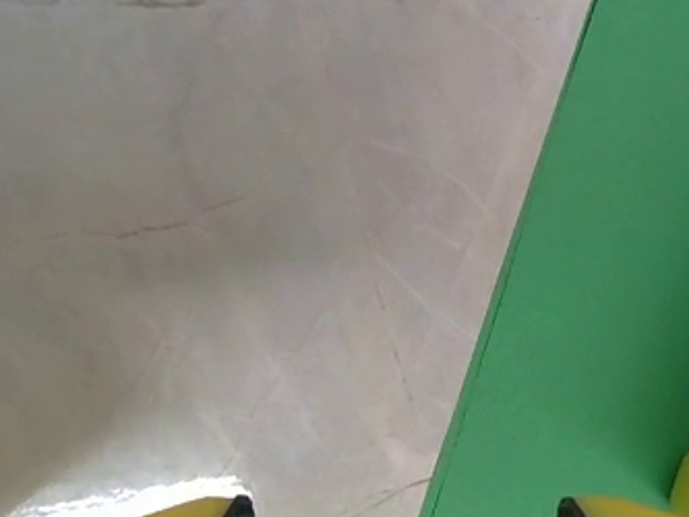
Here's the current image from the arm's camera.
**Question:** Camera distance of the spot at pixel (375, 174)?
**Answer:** Around 119 millimetres.

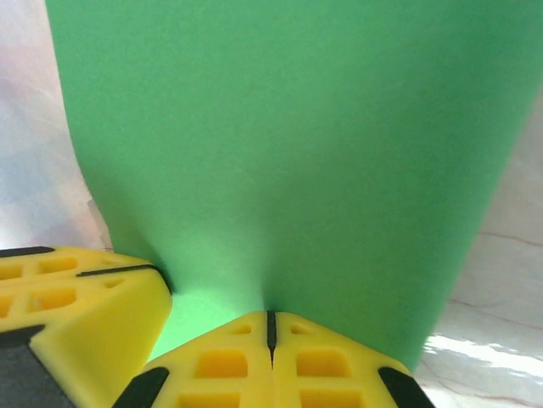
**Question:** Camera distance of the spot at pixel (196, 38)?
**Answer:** Around 64 millimetres.

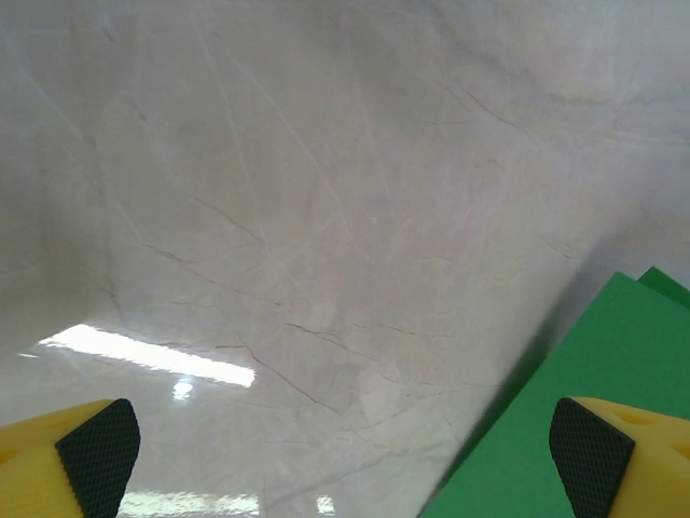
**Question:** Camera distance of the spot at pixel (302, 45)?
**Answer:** Around 108 millimetres.

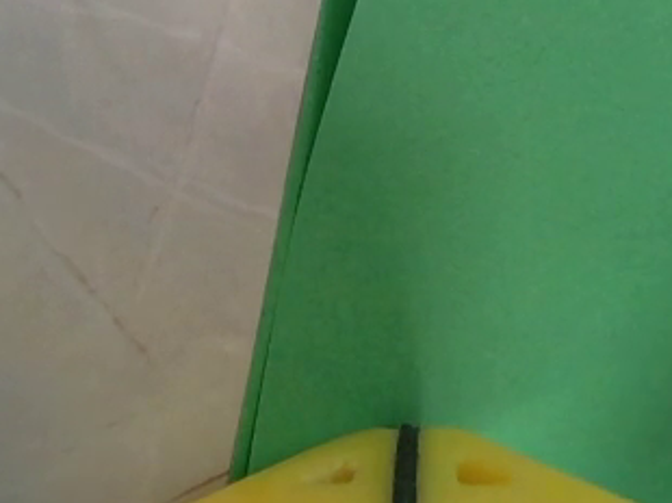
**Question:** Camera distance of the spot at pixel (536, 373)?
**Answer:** Around 98 millimetres.

